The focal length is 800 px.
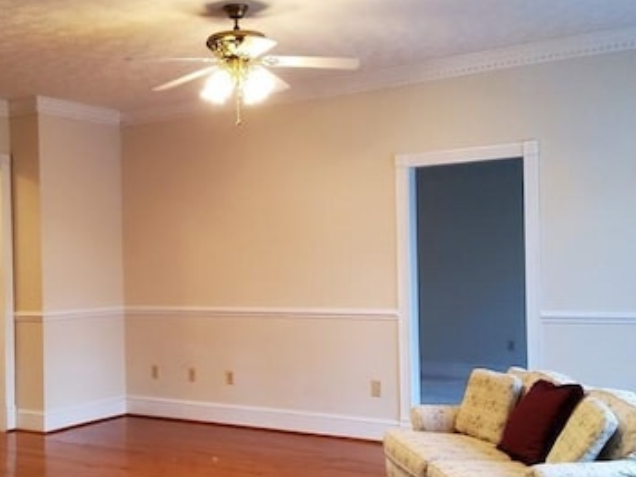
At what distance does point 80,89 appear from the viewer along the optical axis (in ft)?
20.2

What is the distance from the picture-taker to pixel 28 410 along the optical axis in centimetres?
641

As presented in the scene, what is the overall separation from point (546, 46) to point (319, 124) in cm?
172

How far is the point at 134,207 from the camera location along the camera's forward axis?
7160 mm

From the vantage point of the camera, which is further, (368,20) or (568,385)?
(368,20)

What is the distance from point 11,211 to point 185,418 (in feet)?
7.61

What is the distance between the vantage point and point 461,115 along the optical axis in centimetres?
581

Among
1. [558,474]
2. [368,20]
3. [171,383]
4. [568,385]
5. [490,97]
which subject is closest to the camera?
[558,474]

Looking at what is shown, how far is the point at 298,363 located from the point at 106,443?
64.2 inches

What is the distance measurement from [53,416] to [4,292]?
1107 millimetres

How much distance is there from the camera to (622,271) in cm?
533

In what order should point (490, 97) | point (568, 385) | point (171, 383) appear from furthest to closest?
point (171, 383), point (490, 97), point (568, 385)

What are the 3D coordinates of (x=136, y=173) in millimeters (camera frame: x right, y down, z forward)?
(-1640, -592, 7151)

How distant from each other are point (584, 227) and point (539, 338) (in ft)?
2.55

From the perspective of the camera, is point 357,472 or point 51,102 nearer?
point 357,472

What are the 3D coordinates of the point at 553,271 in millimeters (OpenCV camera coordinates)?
(1539, 220, 5527)

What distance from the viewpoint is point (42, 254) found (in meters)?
6.41

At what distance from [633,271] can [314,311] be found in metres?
2.27

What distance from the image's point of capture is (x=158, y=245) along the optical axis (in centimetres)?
705

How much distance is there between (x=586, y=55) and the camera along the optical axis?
544cm

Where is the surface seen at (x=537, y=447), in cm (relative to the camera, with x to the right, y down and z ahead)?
(96, 92, 365)

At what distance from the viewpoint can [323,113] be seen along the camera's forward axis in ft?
20.7
